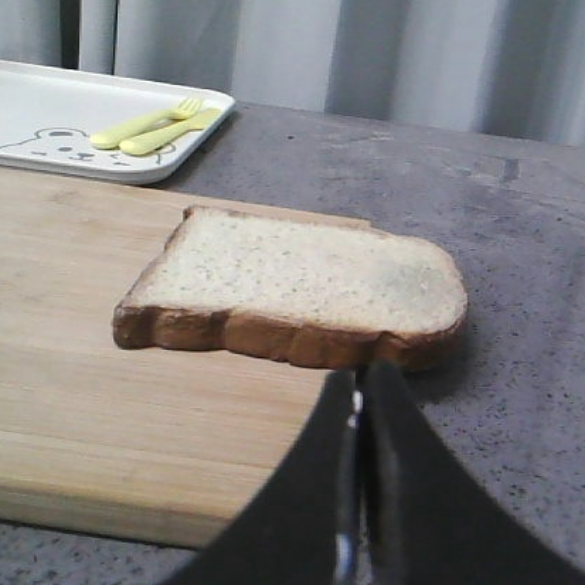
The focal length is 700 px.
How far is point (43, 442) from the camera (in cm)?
21.5
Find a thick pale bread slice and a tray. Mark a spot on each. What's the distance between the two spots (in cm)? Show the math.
Thick pale bread slice: pixel (313, 295), depth ≈ 28.9 cm
Tray: pixel (27, 116), depth ≈ 56.6 cm
Offset in the image plane ≈ 27.3 cm
Depth offset = 56.6 - 28.9 = 27.7 cm
Straight-line distance = √(offset in the image plane² + depth offset²) = √(27.3² + 27.7²) = 38.9 cm
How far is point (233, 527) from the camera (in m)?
0.071
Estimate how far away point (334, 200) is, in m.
0.493
